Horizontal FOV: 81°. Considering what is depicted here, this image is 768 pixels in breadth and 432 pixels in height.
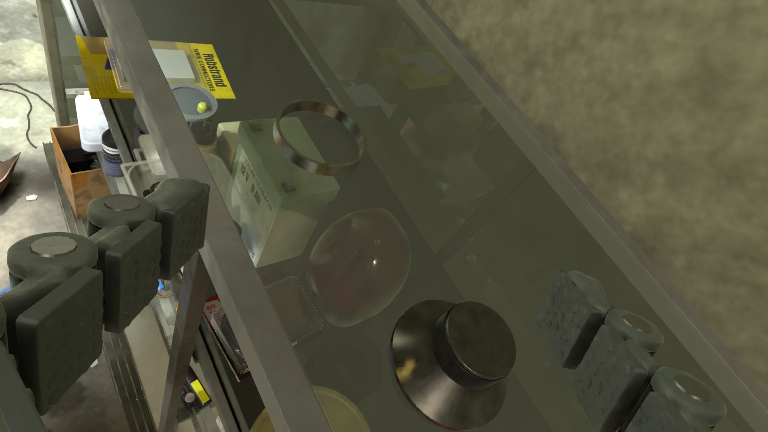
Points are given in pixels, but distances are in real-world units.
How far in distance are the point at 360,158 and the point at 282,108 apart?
0.274 feet

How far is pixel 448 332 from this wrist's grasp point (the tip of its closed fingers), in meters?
0.161

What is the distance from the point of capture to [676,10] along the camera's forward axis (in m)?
0.506

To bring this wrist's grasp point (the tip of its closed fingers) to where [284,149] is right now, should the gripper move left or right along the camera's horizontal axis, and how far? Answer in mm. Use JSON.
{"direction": "left", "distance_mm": 85}

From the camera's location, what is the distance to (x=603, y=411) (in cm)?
11.3

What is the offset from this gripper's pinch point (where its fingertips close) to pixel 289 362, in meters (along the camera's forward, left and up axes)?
(0.134, 0.060, -0.079)

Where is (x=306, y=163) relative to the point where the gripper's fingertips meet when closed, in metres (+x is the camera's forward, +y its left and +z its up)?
(0.233, 0.066, 0.058)

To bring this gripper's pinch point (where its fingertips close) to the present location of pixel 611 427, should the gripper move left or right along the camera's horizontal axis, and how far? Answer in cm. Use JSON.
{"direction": "right", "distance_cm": 5.8}

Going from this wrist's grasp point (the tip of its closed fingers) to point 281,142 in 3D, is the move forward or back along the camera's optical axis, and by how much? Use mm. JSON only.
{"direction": "forward", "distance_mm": 234}

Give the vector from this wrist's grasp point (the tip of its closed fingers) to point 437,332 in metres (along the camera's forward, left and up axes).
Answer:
(0.153, -0.036, -0.065)

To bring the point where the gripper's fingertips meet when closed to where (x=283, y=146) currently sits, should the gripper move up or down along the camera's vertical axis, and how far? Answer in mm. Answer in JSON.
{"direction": "up", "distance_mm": 73}

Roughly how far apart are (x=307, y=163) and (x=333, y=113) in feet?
0.272

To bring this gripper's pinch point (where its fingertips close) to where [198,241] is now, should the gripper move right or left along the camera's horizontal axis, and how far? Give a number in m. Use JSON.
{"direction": "left", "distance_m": 0.059}

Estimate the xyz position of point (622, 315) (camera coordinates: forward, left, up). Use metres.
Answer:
(0.127, -0.068, -0.028)

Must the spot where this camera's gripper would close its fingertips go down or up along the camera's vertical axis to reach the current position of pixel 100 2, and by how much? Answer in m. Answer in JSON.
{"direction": "up", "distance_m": 0.211}

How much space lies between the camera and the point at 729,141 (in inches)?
19.41

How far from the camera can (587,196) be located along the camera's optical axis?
55.3 cm

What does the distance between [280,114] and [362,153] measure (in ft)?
0.265

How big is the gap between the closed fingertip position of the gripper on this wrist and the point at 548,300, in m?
0.058

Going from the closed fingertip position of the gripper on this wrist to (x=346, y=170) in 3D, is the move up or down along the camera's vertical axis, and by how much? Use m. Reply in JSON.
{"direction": "up", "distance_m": 0.054}
